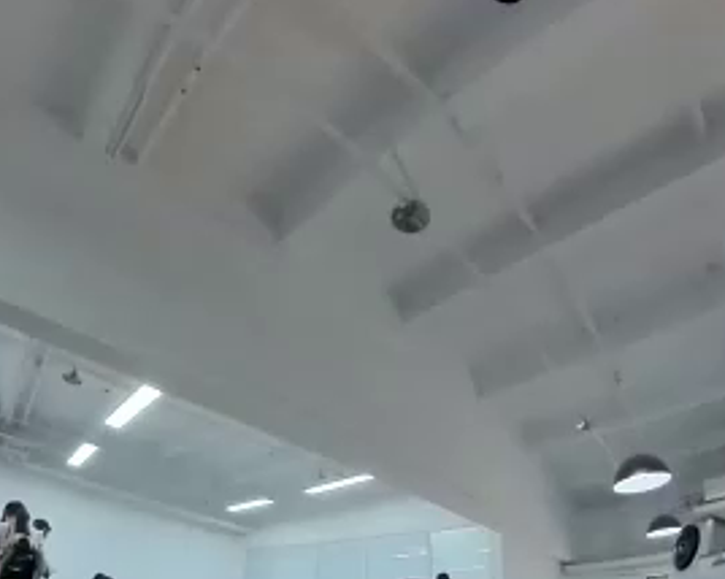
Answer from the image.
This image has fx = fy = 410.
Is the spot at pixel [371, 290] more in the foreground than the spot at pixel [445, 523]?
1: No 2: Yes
2

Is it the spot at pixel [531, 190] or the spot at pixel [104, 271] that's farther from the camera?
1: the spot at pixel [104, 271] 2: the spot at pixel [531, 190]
2

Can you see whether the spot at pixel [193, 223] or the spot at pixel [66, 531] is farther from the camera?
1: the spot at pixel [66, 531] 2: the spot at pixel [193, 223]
1

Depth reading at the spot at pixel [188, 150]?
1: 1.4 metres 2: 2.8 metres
2

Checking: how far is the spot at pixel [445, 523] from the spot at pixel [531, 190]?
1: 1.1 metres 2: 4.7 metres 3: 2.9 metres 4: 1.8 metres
2

